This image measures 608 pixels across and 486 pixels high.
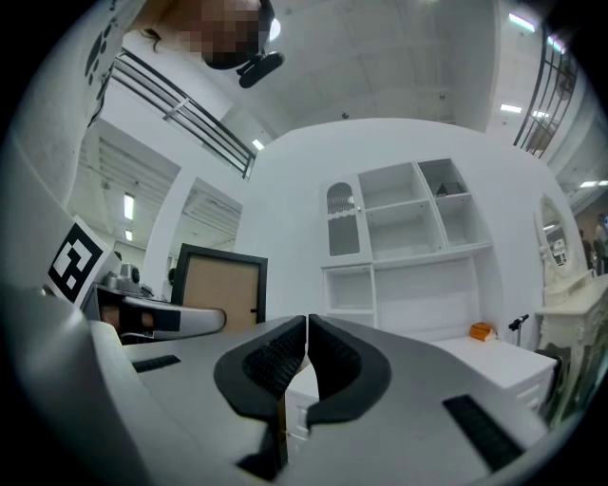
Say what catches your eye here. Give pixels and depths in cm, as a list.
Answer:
- shelf (404,241): 91.8 cm

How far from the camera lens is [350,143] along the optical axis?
1.394 meters

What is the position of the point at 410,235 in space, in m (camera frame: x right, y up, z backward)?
(0.766, 0.048, -0.903)

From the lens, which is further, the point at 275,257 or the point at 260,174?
the point at 260,174

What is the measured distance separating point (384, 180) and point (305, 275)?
101.6 centimetres

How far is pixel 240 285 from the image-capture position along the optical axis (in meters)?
0.167

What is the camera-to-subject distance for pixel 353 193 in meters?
0.941

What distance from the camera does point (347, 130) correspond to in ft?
4.878

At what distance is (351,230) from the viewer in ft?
2.840

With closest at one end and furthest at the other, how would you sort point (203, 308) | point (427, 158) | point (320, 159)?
point (203, 308)
point (427, 158)
point (320, 159)

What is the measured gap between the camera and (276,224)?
5.263 feet

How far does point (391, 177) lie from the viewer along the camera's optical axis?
944mm

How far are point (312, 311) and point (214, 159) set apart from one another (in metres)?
2.347

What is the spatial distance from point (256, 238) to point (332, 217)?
1.119m

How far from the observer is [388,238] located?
0.984 meters

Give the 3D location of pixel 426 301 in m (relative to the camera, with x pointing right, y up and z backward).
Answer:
(0.790, -0.385, -0.736)

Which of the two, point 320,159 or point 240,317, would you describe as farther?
point 320,159

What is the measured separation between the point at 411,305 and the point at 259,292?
102.8cm
